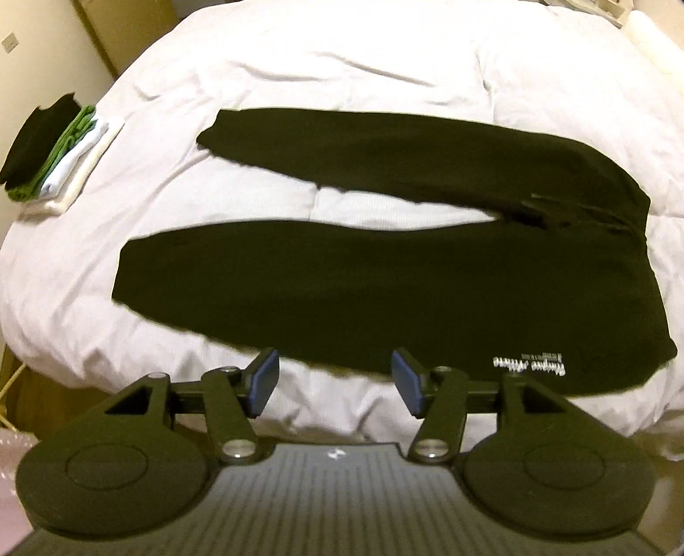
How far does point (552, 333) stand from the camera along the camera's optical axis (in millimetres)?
364

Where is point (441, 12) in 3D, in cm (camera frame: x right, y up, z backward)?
(32.6, 87.2, -78.1)

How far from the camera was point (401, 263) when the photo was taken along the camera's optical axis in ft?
1.33

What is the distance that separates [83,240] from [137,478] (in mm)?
681

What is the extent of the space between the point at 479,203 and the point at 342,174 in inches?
8.60

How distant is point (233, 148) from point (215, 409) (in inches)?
22.98

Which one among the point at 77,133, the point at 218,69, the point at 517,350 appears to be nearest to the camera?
the point at 517,350

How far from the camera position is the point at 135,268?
1.482 ft

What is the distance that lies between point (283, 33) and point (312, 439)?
3.419ft

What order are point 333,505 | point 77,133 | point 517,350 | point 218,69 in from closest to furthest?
point 333,505 < point 517,350 < point 77,133 < point 218,69

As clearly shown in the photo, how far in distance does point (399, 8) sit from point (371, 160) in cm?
77.6

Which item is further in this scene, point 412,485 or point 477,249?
point 477,249

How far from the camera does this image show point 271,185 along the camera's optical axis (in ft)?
1.71

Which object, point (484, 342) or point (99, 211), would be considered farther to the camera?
point (99, 211)

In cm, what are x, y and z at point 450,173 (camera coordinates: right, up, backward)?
(17.1, 16.5, -48.5)

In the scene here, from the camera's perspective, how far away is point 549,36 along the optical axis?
619 millimetres

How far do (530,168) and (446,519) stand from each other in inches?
22.28

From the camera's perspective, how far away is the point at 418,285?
1.282 feet

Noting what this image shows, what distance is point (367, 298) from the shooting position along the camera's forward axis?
0.39 metres

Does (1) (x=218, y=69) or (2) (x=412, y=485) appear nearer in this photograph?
(2) (x=412, y=485)

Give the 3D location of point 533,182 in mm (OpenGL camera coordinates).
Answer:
(314, 159, -460)

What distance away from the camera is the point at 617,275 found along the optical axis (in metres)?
0.38

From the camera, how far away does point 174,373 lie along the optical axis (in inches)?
15.67
